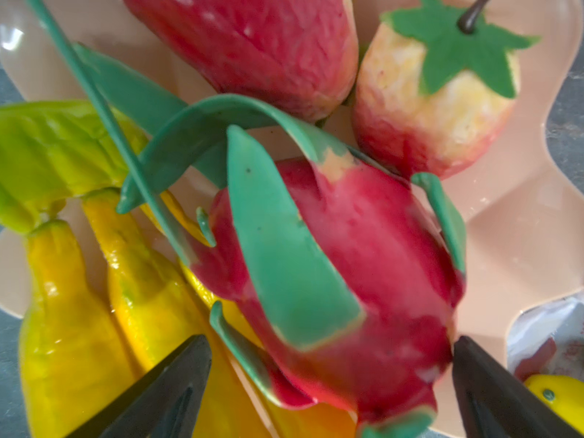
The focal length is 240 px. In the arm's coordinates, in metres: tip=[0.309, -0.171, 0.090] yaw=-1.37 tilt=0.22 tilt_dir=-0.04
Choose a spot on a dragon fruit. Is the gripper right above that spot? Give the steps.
Dragon fruit: at (351, 265)
Spot straight below the gripper: (325, 353)
Offset right in the image ≈ 0.007 m
Offset up in the image ≈ 0.040 m
Image right, in the arm's axes = (cos(yaw), sin(yaw)) = (cos(-1.37), sin(-1.37)) = (0.199, -0.980)
Image up, in the arm's axes = (-sin(yaw), cos(yaw)) = (0.980, 0.199)
Move = offset right × image right + offset up × image up = 0.007 × (0.199, -0.980) + 0.040 × (0.980, 0.199) = (0.041, 0.001) m
Goal = tip + move = (0.309, -0.171) + (0.041, 0.001) = (0.350, -0.170) m
Distance to move = √(0.041² + 0.001²) = 0.041 m
Lined up (within 0.02 m)? 0.041 ≥ 0.02, so no
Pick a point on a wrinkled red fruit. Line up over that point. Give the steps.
Wrinkled red fruit: at (256, 49)
Spot straight below the gripper: (325, 353)
Offset right in the image ≈ -0.019 m
Offset up in the image ≈ 0.097 m
Image right, in the arm's axes = (cos(yaw), sin(yaw)) = (cos(-1.37), sin(-1.37)) = (0.199, -0.980)
Image up, in the arm's axes = (-sin(yaw), cos(yaw)) = (0.980, 0.199)
Move = offset right × image right + offset up × image up = -0.019 × (0.199, -0.980) + 0.097 × (0.980, 0.199) = (0.091, 0.038) m
Goal = tip + move = (0.309, -0.171) + (0.091, 0.038) = (0.400, -0.133) m
Distance to move = √(0.091² + 0.038²) = 0.099 m
Lined up before moving (within 0.02 m)? 0.099 ≥ 0.02, so no
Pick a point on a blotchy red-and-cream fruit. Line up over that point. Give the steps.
Blotchy red-and-cream fruit: at (427, 113)
Spot straight below the gripper: (325, 353)
Offset right in the image ≈ 0.032 m
Offset up in the image ≈ 0.081 m
Image right, in the arm's axes = (cos(yaw), sin(yaw)) = (cos(-1.37), sin(-1.37)) = (0.199, -0.980)
Image up, in the arm's axes = (-sin(yaw), cos(yaw)) = (0.980, 0.199)
Move = offset right × image right + offset up × image up = 0.032 × (0.199, -0.980) + 0.081 × (0.980, 0.199) = (0.086, -0.015) m
Goal = tip + move = (0.309, -0.171) + (0.086, -0.015) = (0.395, -0.186) m
Distance to move = √(0.086² + (-0.015)²) = 0.087 m
Lined up before moving (within 0.02 m)? 0.087 ≥ 0.02, so no
